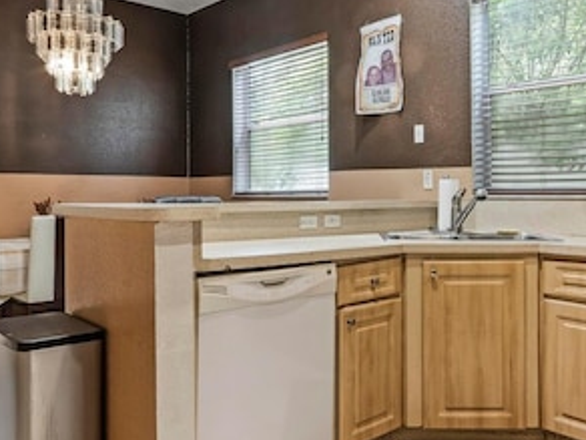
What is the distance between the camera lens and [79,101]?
5.44 metres

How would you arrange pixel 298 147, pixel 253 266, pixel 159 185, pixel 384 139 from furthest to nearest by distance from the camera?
pixel 159 185 > pixel 298 147 > pixel 384 139 > pixel 253 266

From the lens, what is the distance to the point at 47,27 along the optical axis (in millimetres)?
3906

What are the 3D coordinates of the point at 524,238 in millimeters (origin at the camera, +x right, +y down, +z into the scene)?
(1092, 85, 2913)

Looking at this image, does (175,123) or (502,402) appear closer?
(502,402)

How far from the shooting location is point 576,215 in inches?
117

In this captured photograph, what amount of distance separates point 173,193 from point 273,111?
1.50 meters

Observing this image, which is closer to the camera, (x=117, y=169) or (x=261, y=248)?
(x=261, y=248)

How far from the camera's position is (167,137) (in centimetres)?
594

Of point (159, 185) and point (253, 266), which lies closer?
point (253, 266)

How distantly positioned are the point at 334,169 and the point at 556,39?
5.83ft

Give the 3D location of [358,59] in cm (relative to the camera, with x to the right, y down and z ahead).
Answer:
(44, -107, 418)

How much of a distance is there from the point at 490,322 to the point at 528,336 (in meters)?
0.17

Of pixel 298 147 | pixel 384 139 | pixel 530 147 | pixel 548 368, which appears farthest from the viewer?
pixel 298 147

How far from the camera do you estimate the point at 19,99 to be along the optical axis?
5.16m

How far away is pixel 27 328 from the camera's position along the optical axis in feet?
7.44

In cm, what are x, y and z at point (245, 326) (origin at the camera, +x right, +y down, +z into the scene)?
(-15, 36, 220)

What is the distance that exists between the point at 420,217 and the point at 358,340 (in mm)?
1249

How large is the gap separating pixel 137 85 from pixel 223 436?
13.8ft

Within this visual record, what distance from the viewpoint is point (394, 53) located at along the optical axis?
3.86 m

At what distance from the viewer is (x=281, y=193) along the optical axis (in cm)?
502

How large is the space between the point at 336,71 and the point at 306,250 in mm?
2304

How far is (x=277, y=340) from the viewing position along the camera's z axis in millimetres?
2280
